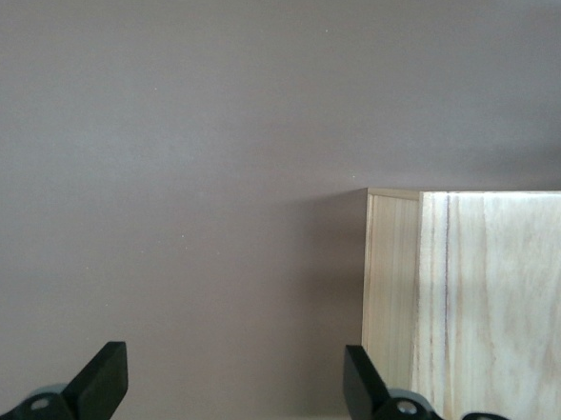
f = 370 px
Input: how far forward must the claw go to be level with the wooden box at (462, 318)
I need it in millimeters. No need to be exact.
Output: The remaining forward travel before the fingers are even with the wooden box at (462, 318) is 251 mm.
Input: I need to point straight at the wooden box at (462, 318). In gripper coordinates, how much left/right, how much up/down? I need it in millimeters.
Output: To line the gripper up with the wooden box at (462, 318) in its own frame, it should move 243 mm right and 65 mm down.
